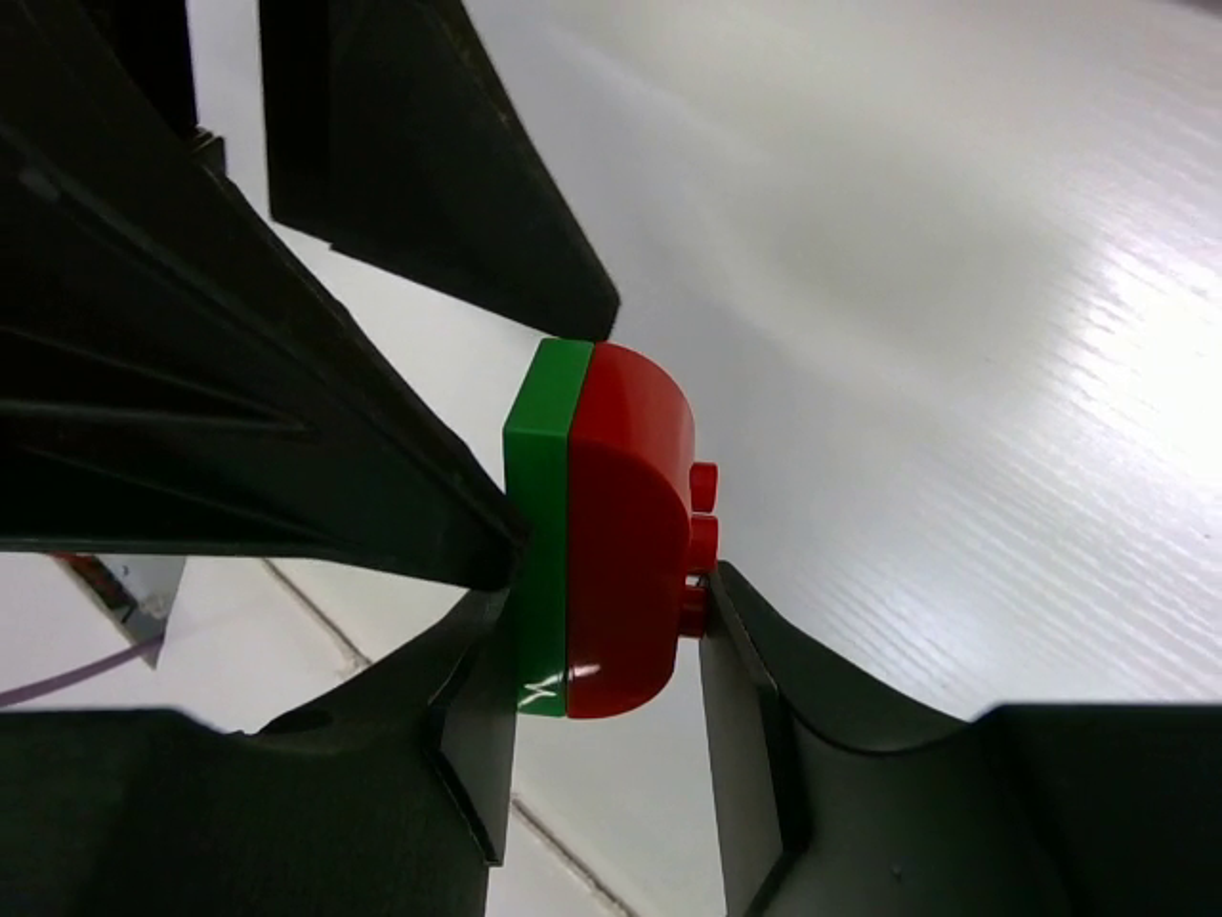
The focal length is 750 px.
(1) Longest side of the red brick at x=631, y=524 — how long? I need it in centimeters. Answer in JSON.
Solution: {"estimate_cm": 6.2}
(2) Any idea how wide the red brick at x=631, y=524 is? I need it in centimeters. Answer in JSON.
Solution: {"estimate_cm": 2.4}
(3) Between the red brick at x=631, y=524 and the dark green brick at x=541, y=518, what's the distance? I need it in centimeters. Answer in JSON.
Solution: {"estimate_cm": 1.4}
